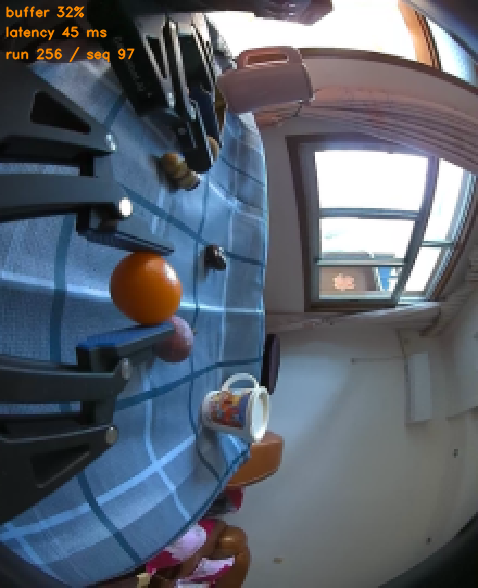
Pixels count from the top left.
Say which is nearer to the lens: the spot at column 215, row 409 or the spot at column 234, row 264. spot at column 215, row 409
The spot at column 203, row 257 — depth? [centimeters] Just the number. 35.0
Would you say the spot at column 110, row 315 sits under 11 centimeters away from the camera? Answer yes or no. No.
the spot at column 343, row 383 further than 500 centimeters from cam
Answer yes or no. No.
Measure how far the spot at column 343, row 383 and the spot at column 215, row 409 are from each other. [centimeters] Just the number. 235.0
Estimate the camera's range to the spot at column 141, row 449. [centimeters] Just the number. 19.3
